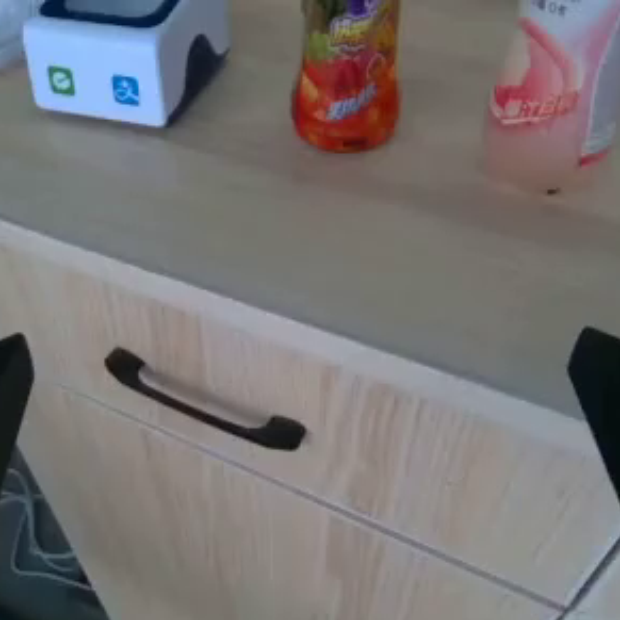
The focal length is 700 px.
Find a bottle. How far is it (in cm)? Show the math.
Location: (346, 99)
Edge pixels: (299, 75), (395, 75)
Size in the image = 395 − 299 = 96 px
True size ≈ 5.3 cm
Depth = focal length × true size / size in the image = 700 × 5.3 / 96 = 38.6 cm
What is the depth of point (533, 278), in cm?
35.1
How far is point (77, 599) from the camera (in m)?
1.33
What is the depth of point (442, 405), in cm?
31.5
